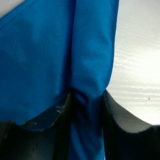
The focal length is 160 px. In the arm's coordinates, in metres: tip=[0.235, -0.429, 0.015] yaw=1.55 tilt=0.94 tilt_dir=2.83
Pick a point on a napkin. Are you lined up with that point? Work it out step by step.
Napkin: pixel (13, 67)
Spot straight below the gripper: (85, 92)
Gap right in the picture ≈ -0.059 m
Gap up in the picture ≈ 0.022 m
Picture right, in the arm's axes = (cos(yaw), sin(yaw)) = (cos(1.55), sin(1.55)) = (0.021, 1.000)
Picture up, in the arm's axes = (-sin(yaw), cos(yaw)) = (-1.000, 0.021)
Move = gap right · picture right + gap up · picture up = -0.059 · (0.021, 1.000) + 0.022 · (-1.000, 0.021) = (-0.023, -0.059) m
New position = tip + move = (0.235, -0.429) + (-0.023, -0.059) = (0.212, -0.488) m
Length of the move = √((-0.023)² + (-0.059)²) = 0.063 m
Lined up (within 0.02 m)? 0.063 ≥ 0.02, so no
